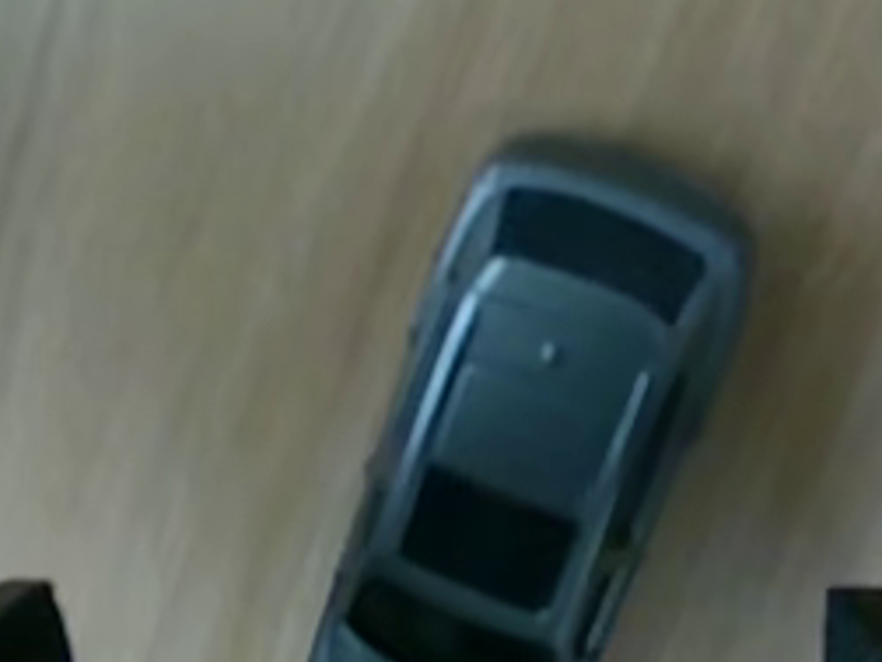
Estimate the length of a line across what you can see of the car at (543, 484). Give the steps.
Actual size: about 2.5 cm
Opposite edges: (386, 422), (652, 528)
Size in pixels = sqrt((652 - 386)^2 + (528 - 422)^2) = 286 px
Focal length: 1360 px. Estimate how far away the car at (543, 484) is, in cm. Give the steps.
Depth = focal length * actual size / size in pixels = 1360 * 2.5 / 286 = 11.9 cm
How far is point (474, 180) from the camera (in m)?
0.13
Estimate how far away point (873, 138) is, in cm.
12.3
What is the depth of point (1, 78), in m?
0.13
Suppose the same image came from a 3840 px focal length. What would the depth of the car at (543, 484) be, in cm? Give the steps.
Depth = focal length * actual size / size in pixels = 3840 * 2.5 / 286 = 33.6 cm
